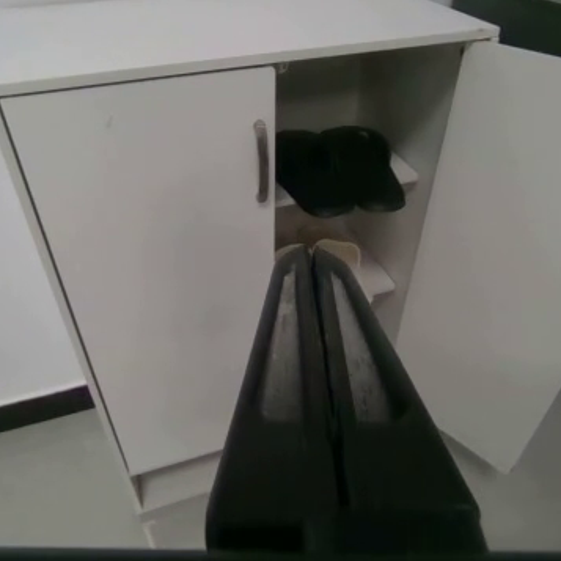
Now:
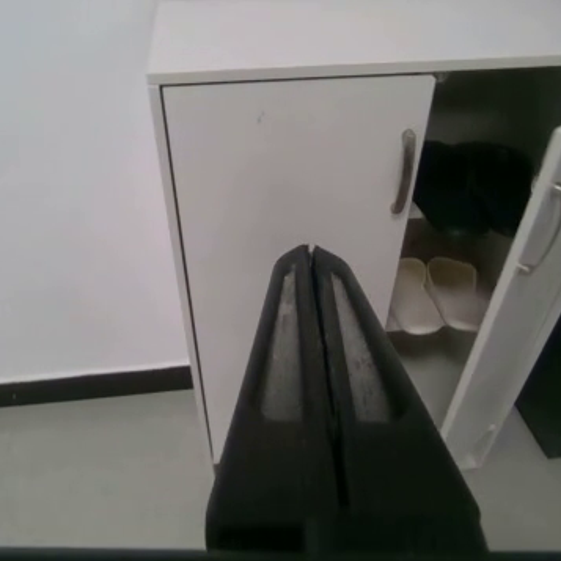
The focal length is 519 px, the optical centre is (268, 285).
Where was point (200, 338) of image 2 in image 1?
[91, 355]
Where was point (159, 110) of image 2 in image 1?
[0, 123]
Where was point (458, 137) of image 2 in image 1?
[324, 125]
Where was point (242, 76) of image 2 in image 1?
[81, 82]
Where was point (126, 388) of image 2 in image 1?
[33, 417]
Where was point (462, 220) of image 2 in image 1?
[330, 202]
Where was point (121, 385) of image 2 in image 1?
[27, 414]
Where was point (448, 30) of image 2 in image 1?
[285, 23]
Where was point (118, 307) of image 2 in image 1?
[9, 333]
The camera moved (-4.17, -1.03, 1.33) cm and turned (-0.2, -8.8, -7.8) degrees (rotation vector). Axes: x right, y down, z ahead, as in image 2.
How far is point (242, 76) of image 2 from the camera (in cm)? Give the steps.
In image 1: (81, 82)
Lens distortion: small
With the camera's turn undone = (81, 82) rotated by (0.2, 8.8, 7.8) degrees = (194, 70)
Shift in x = 194 - 242 = -48 px
Pixels from centre = 194 - 268 = -74 px
Depth = (focal length * move right - pixels from centre * move ahead) / shift = (519 * (-4.17) - (-74) * 1.33) / (-48) = (-2164.23 - (-98.42)) / (-48) = -2065.81 / (-48) = 43.0 cm
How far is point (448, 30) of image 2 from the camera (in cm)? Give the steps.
In image 1: (285, 23)
Lens distortion: small
With the camera's turn undone = (285, 23) rotated by (0.2, 8.8, 7.8) degrees = (402, 25)
Shift in x = 402 - 448 = -46 px
Pixels from centre = 402 - 268 = 134 px
Depth = (focal length * move right - pixels from centre * move ahead) / shift = (519 * (-4.17) - 134 * 1.33) / (-46) = (-2164.23 - 178.22) / (-46) = -2342.45 / (-46) = 50.9 cm
